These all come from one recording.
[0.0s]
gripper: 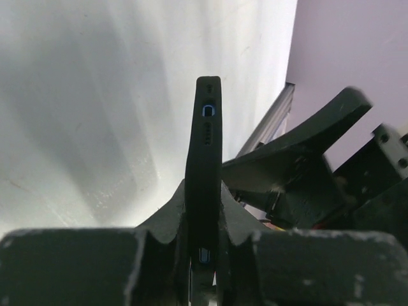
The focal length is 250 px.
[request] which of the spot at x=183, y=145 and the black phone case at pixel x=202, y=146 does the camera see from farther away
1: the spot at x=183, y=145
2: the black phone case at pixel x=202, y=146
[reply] 1
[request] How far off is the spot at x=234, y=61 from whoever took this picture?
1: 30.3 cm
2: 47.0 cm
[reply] 1
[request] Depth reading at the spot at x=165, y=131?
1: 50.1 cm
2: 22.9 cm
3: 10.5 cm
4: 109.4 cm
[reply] 2
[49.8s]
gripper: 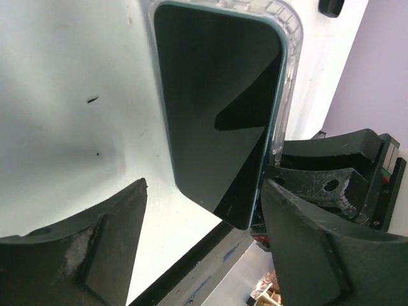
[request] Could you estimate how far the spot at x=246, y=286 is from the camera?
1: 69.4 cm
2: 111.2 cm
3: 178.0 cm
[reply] 1
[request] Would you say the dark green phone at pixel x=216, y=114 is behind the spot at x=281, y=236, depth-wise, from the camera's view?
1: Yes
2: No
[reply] 1
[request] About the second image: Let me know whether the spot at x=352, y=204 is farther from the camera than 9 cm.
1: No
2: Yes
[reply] 2
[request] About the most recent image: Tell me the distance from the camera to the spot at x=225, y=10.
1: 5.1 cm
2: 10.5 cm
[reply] 2
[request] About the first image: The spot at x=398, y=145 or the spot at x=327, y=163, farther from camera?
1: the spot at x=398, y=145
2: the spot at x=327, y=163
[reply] 2
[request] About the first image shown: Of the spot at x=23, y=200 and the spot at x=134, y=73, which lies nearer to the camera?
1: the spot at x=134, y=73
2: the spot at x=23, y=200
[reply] 2
